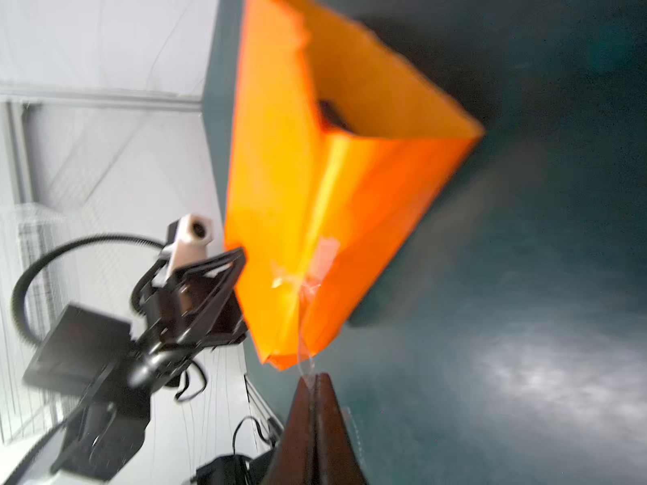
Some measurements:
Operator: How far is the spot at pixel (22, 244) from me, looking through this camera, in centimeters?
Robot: Its depth is about 53.4 cm.
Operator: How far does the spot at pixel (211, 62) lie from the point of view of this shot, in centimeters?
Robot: Estimated at 56.7 cm.
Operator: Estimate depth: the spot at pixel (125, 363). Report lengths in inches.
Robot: The depth is 10.5 in.
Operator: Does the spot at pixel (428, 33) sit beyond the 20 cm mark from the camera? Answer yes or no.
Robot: No.
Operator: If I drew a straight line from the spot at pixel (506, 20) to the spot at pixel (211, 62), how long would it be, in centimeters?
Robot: Somewhere around 62.1 cm.
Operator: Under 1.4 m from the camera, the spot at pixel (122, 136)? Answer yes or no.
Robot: Yes.
